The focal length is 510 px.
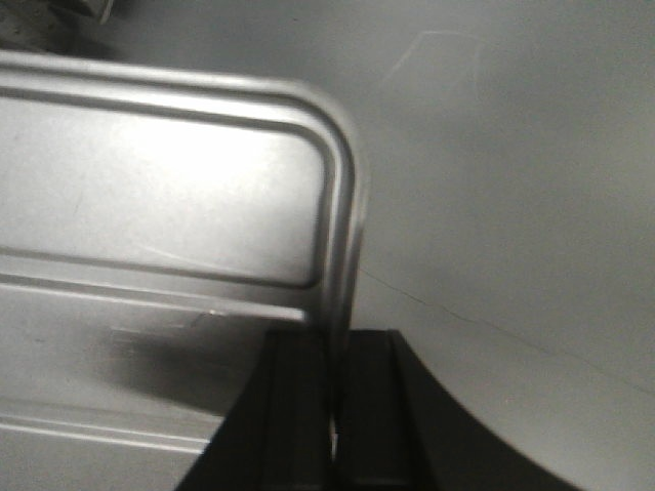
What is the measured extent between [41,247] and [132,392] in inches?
1.70

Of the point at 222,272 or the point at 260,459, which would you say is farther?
the point at 222,272

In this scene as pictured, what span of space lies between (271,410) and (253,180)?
53mm

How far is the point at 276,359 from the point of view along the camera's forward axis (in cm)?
10.3

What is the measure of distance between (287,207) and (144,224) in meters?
0.033

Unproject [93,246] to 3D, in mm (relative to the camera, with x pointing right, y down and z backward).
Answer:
(-54, 0, -118)

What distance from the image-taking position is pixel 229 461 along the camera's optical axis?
0.073 metres

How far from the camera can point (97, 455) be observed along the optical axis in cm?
14.6

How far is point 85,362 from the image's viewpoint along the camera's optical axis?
0.129m

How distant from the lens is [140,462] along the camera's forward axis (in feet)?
0.479

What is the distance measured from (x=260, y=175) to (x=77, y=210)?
43 mm

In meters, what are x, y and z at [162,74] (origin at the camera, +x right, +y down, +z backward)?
(-0.035, -0.037, -0.107)

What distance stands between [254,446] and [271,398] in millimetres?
13

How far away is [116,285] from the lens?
0.396 feet

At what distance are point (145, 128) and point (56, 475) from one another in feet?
0.353

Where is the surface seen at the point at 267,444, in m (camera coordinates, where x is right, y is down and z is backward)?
(-0.009, 0.030, -0.078)

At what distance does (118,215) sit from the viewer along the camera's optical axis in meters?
0.116

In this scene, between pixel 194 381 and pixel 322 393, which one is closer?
pixel 322 393

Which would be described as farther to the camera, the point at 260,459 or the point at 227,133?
the point at 227,133

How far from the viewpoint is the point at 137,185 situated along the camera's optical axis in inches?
4.67

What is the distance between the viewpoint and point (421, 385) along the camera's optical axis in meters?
0.092
